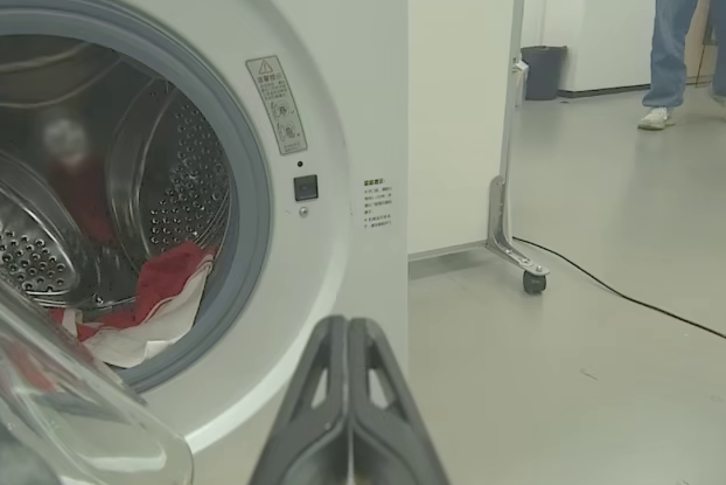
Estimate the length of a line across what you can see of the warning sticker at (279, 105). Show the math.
Actual size ≈ 7.1 cm
Endpoints: (261, 58), (297, 150)
Size in pixels = √((297 − 261)² + (150 − 58)²) = 99 px
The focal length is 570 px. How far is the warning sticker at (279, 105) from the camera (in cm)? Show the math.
Depth = focal length × actual size ÷ size in pixels = 570 × 7.1 ÷ 99 = 40.9 cm
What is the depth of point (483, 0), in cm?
103.5
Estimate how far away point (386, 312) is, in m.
0.517
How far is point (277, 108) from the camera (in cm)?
42.3
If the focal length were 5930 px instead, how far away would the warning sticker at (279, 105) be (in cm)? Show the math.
Depth = focal length × actual size ÷ size in pixels = 5930 × 7.1 ÷ 99 = 425.3 cm
